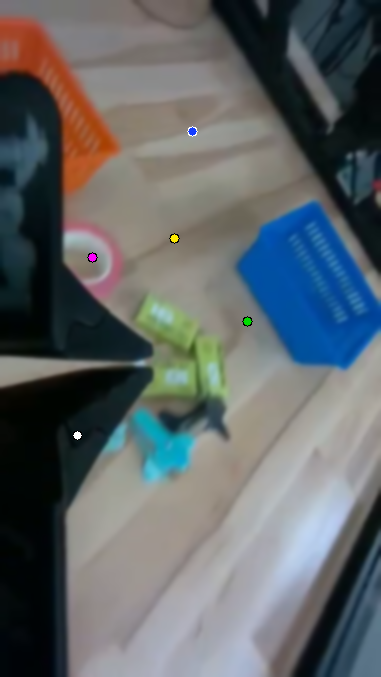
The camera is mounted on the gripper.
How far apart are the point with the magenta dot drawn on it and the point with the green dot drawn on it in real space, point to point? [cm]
Best guess: 16.1 cm.
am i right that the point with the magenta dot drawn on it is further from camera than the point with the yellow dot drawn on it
No
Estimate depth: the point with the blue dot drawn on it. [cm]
Depth: 38.5 cm.
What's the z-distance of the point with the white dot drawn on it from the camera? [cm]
Roughly 6.3 cm from the viewpoint.
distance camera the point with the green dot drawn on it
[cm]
About 34.9 cm.
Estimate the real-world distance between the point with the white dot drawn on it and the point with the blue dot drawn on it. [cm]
Best guess: 40.9 cm.
